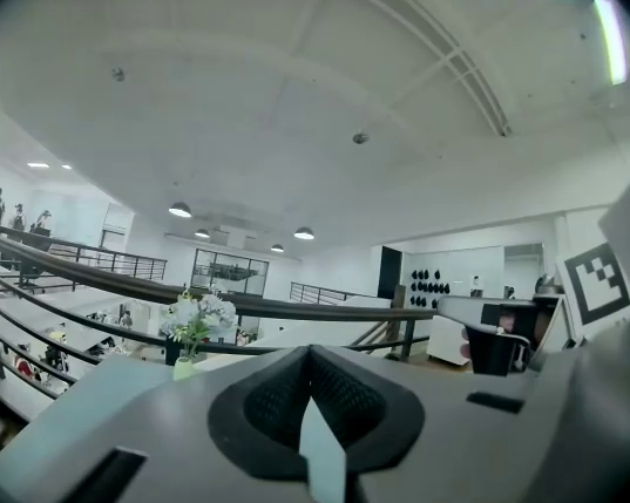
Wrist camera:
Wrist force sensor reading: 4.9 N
1. How far away does the vase located at <184, 368> sit from the point where this was shot? Use a full sentence.
The camera depth at the vase located at <184, 368> is 1.0 ft.
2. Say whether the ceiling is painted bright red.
No, it's whitish.
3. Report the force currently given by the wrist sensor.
The wrist sensor reads 4.9 N.
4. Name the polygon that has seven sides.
A heptagon
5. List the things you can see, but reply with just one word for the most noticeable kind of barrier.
Railing
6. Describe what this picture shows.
A wide-angle view past dark gripper fingers shows a bright indoor space with a white ceiling, dark railings, hanging lamps and a small vase of pale flowers.
